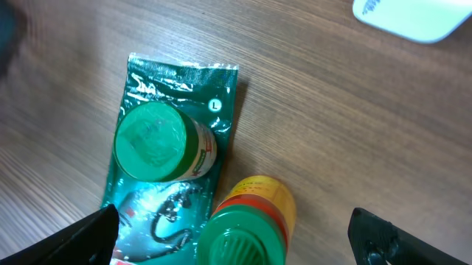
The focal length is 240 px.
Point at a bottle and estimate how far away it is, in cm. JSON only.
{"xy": [164, 143], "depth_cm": 18.7}
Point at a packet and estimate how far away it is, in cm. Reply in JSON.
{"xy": [164, 209], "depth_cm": 26.0}
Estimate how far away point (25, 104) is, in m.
0.340
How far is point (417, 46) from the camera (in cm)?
24.4
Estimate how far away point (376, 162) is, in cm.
23.7
